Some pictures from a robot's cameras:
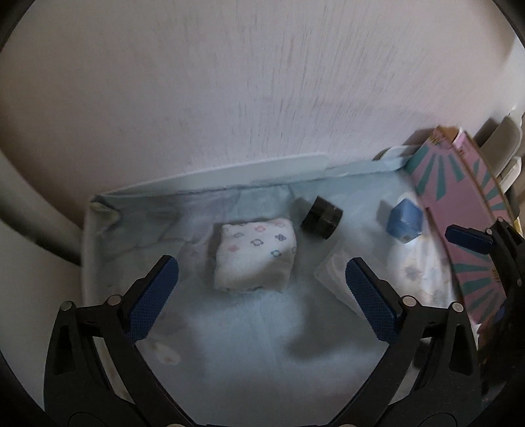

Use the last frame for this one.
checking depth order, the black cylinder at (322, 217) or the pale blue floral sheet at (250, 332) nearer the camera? The pale blue floral sheet.
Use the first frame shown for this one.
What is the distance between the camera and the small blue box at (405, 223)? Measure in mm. Approx. 192 mm.
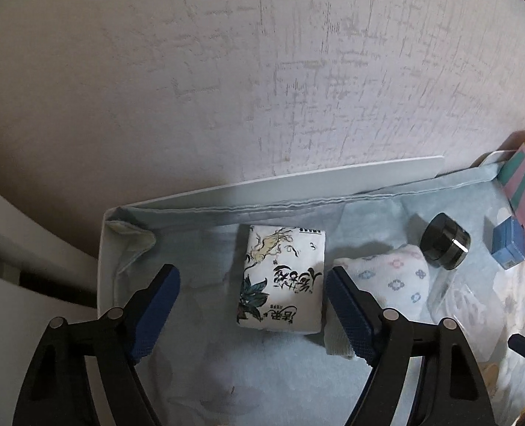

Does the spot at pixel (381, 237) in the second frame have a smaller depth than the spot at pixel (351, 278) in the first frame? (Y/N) N.
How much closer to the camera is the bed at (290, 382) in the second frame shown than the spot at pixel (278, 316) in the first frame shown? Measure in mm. 44 mm.
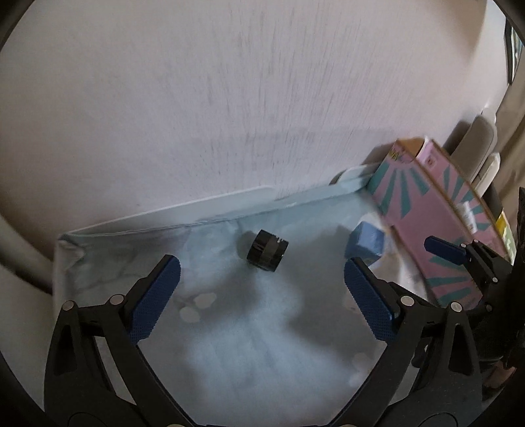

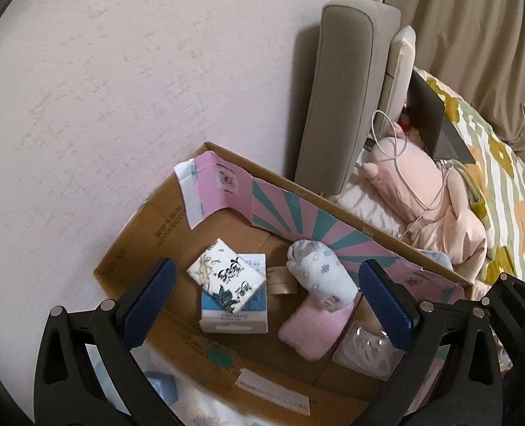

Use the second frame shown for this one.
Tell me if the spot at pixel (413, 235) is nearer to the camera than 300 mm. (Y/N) Y.
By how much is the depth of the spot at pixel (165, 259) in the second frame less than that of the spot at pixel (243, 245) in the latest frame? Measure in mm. 82 mm.
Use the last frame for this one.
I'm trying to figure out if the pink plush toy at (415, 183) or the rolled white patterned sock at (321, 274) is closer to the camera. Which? The rolled white patterned sock.
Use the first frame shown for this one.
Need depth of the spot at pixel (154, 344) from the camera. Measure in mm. Approx. 139 mm.
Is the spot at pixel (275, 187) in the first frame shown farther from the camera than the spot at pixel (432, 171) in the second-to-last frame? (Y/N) N.
